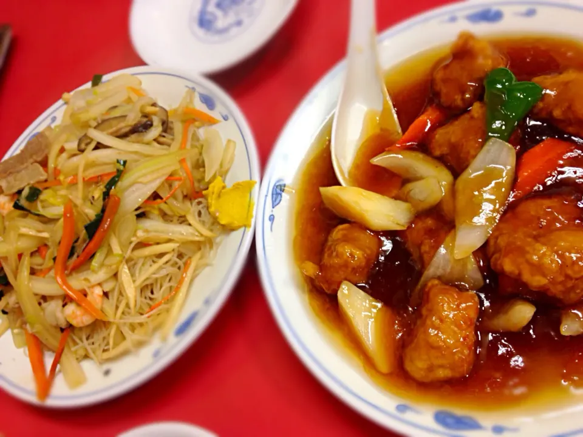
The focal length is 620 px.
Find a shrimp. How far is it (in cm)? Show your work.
Location: (80, 312)
Endpoints: (70, 323), (102, 289)
Apparent size = √((102 − 70)² + (323 − 289)²) = 47 px
Physical size ≈ 2.9 cm
Depth = focal length × physical size / apparent size = 620 × 2.9 / 47 = 38.3 cm
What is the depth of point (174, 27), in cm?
50.4
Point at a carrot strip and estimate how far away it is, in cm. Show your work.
Location: (63, 263)
Endpoints: (65, 203), (93, 316)
Apparent size = √((93 − 65)² + (316 − 203)²) = 116 px
Physical size ≈ 7.1 cm
Depth = focal length × physical size / apparent size = 620 × 7.1 / 116 = 37.9 cm
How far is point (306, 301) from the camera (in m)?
0.35
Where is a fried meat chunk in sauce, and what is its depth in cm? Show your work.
Location: (443, 335)
Endpoints: (430, 381), (455, 287)
Apparent size = √((455 − 430)² + (381 − 287)²) = 97 px
Physical size ≈ 4.9 cm
Depth = focal length × physical size / apparent size = 620 × 4.9 / 97 = 31.3 cm
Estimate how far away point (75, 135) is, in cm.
42.4
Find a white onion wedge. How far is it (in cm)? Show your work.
Location: (483, 195)
Endpoints: (460, 258), (501, 140)
Apparent size = √((501 − 460)² + (258 − 140)²) = 125 px
Physical size ≈ 6.8 cm
Depth = focal length × physical size / apparent size = 620 × 6.8 / 125 = 33.7 cm
